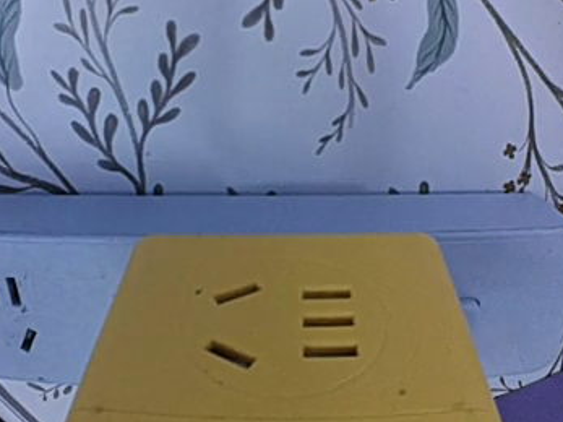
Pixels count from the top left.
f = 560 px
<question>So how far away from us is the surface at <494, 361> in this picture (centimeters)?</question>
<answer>The depth is 13.3 cm.</answer>
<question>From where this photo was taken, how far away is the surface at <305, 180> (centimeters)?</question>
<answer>The surface at <305, 180> sits about 13.8 cm away.</answer>
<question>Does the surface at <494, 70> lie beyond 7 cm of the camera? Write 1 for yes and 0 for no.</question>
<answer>1</answer>
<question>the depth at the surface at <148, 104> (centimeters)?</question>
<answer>Looks like 12.8 cm.</answer>
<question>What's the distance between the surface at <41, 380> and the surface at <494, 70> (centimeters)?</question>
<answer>I get 13.9 cm.</answer>
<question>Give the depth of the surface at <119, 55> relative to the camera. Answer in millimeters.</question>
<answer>123 mm from the camera.</answer>
